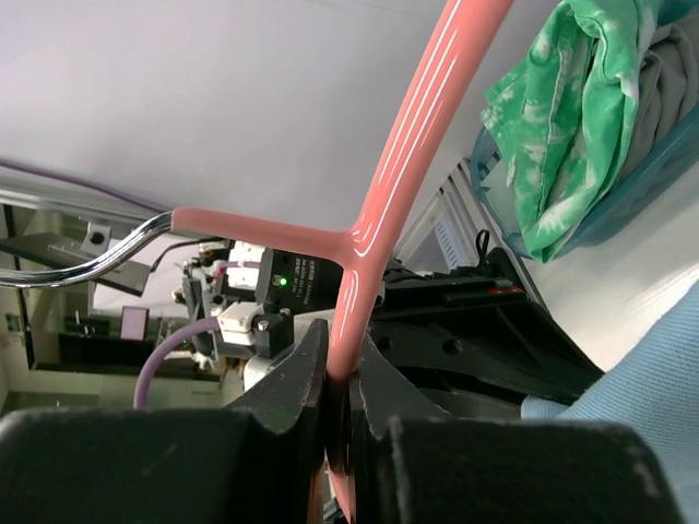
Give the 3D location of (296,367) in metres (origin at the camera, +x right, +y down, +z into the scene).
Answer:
(-0.012, 0.023, 0.096)

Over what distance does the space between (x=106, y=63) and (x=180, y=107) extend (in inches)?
4.06

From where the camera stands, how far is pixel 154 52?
0.56m

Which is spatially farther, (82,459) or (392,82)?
(392,82)

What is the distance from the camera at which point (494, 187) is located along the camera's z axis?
584 mm

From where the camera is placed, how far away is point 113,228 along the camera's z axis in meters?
0.74

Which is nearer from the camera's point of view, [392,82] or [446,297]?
[446,297]

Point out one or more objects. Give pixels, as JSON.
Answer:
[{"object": "silver hook", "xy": [92, 269]}]

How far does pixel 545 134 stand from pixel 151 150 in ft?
1.85

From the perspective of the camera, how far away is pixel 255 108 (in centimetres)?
63.9

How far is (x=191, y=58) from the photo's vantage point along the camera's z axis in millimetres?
569

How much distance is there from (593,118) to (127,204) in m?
0.69

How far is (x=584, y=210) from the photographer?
0.40m

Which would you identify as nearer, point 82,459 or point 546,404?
point 82,459

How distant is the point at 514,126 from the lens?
0.56 meters

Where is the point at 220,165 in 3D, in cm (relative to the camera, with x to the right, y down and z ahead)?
(-21.4, -16.6, 70.7)

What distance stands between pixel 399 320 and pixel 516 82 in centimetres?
46.1

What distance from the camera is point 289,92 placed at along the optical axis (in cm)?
62.7
